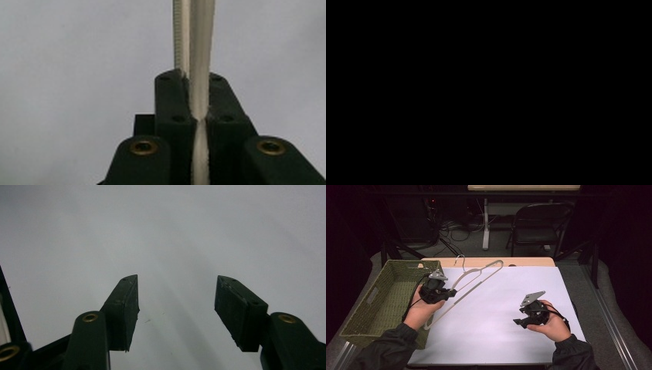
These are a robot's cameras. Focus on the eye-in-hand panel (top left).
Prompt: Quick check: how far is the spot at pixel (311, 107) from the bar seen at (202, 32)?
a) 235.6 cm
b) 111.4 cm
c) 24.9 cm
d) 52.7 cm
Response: c

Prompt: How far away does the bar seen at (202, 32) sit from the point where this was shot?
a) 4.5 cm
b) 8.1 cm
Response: b

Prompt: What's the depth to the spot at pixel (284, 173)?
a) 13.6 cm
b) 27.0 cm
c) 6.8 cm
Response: c

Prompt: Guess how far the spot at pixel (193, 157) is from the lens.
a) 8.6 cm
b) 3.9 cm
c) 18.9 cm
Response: a

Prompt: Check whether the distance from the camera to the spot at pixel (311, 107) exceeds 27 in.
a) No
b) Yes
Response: a

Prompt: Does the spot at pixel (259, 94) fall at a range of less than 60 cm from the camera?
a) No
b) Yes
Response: b

